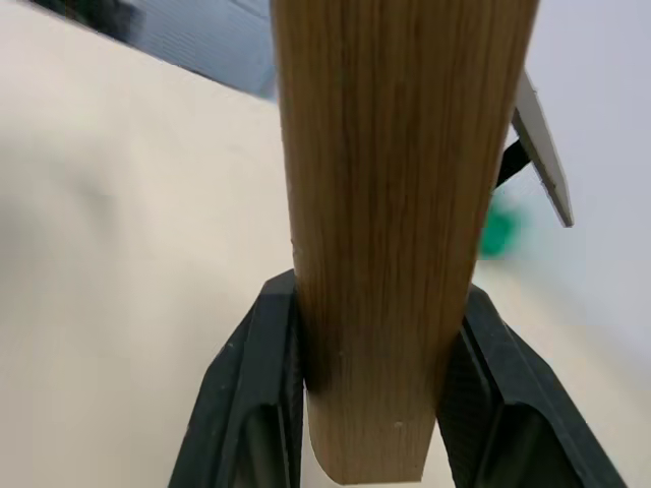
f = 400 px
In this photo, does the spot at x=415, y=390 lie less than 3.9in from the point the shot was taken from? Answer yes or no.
Yes.
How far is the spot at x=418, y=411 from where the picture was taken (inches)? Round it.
Approximately 3in.
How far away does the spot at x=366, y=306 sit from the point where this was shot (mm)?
Approximately 65mm.
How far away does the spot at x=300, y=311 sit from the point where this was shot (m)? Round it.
Approximately 0.07m.
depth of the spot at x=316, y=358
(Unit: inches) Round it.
Approximately 3in.
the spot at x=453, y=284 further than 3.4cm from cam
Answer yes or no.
Yes.
